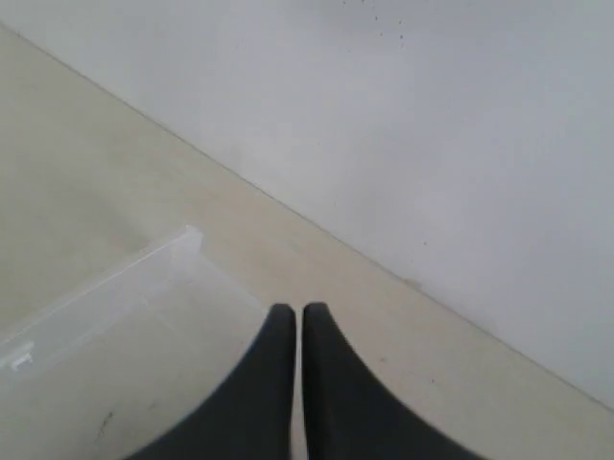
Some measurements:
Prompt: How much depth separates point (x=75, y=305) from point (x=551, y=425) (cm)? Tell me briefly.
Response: Around 9.5 cm deeper.

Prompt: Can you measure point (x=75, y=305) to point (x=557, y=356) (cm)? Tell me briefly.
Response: About 47.6 cm apart.

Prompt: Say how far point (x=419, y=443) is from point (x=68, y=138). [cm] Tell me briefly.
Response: Straight line: 65.4 cm.

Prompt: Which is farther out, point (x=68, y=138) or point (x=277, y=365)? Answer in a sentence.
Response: Point (x=68, y=138), it's more distant.

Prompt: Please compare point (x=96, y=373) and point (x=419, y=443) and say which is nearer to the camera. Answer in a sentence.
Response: That would be point (x=419, y=443).

